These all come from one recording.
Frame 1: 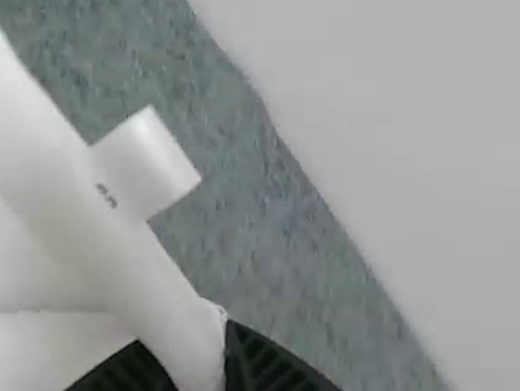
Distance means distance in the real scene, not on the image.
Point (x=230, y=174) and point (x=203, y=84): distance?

5.3 cm

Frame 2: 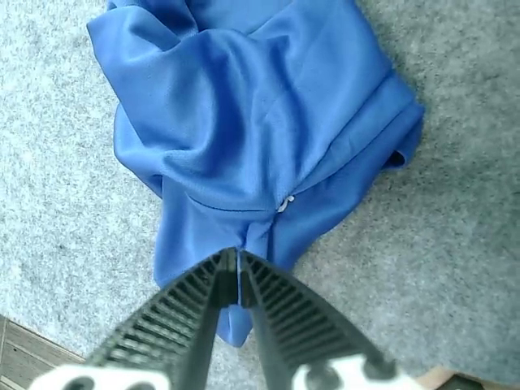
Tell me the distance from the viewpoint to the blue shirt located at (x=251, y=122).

18.9 cm

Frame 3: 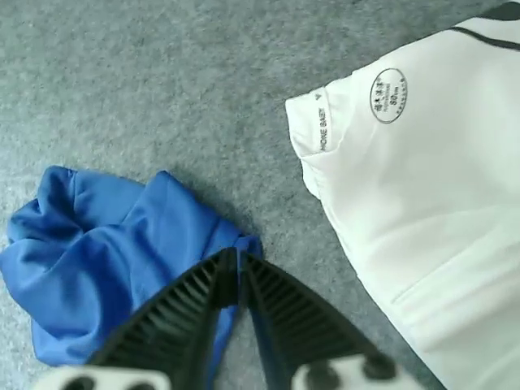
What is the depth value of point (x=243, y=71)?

28.4 cm

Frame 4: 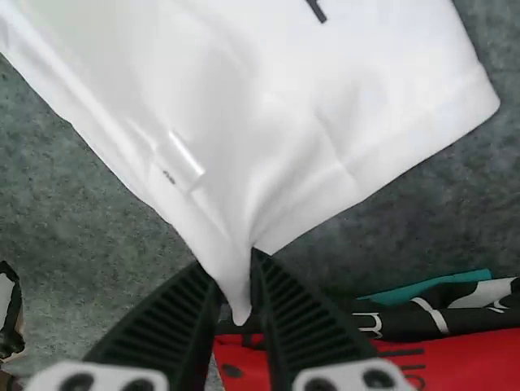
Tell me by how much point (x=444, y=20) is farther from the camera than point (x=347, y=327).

4.6 cm

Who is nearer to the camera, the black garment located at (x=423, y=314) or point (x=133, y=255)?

The black garment located at (x=423, y=314)

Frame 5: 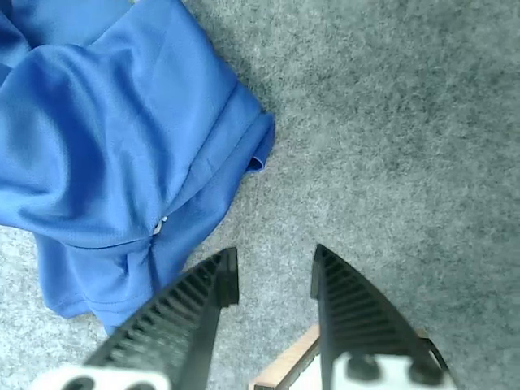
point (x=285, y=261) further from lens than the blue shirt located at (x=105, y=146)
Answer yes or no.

Yes

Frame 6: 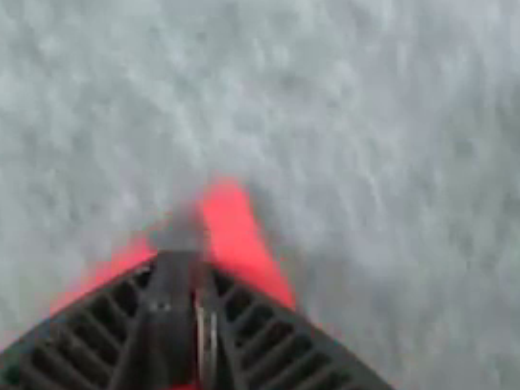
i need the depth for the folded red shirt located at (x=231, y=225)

14.2 cm

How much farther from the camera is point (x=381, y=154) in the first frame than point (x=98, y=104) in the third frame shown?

8.0 cm

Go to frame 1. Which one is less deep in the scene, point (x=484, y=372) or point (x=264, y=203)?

Point (x=264, y=203)

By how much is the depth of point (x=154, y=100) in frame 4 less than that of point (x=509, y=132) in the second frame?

4.3 cm

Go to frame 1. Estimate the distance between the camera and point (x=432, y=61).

35.1 cm

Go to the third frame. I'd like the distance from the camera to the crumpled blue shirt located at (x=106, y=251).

26.4 cm

